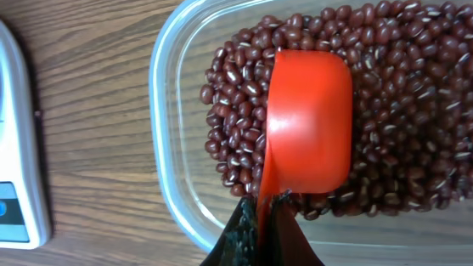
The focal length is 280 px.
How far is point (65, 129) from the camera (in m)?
0.234
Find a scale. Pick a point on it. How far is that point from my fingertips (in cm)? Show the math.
Where the fingertips would meet: at (269, 213), depth ≈ 9.5 cm
Scale: at (25, 227), depth ≈ 22.9 cm
Ahead = object depth - fingertip depth = 22.9 - 9.5 = 13.4 cm
Right of the fingertips ≈ -20.3 cm
Down from the fingertips ≈ 6.2 cm
Straight-line distance = √(ahead² + right² + down²) = √(13.4² + (-20.3)² + 6.2²) = 25.1 cm
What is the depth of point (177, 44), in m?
0.193
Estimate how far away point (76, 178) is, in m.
0.233
